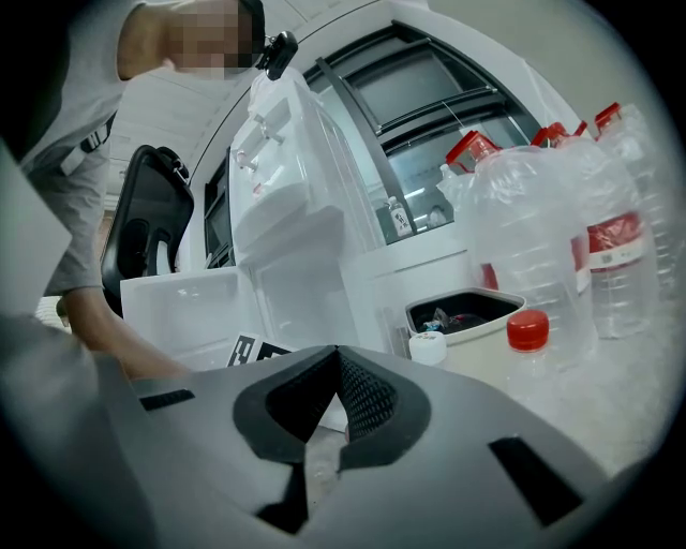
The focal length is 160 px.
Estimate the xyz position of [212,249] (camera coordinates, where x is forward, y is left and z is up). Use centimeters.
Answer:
(206.5, 196.0, 31.3)

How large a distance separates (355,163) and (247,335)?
1.785ft

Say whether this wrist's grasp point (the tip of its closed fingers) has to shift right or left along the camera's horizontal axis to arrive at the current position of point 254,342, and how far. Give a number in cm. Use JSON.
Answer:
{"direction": "left", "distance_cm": 10.2}

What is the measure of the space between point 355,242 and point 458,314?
31.7 cm

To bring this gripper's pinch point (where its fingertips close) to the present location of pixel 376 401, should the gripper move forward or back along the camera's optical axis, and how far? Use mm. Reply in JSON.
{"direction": "back", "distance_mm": 44}

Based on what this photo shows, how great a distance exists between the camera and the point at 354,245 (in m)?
0.25

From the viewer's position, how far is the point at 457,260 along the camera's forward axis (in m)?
0.42

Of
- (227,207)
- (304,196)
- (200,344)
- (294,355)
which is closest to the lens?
(294,355)

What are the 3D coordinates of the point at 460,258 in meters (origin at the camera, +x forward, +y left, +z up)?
(0.419, -0.353, 0.033)

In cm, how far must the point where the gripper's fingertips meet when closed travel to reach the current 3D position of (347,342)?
37.8

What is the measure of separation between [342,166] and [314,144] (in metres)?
0.10

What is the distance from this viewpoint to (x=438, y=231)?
457mm

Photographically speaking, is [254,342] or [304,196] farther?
[304,196]

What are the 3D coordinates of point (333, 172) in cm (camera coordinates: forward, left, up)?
(27.5, 1.5, 18.3)

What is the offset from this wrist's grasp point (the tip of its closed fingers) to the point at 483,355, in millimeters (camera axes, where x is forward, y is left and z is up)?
(51, -194, -60)

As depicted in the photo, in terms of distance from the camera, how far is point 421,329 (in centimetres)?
33.4

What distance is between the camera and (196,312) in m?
0.29

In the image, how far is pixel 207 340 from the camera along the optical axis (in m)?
0.29

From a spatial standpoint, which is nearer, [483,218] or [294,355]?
[294,355]

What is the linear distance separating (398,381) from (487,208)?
1.204 feet

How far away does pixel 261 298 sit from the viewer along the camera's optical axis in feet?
1.22

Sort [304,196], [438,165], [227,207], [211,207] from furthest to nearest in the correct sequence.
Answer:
[211,207] > [227,207] > [438,165] > [304,196]

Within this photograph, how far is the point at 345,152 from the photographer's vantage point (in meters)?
0.41

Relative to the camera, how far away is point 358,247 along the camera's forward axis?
0.26 metres

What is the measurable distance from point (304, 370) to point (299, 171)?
0.32 metres

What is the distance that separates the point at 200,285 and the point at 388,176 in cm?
88.7

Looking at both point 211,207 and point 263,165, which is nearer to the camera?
point 263,165
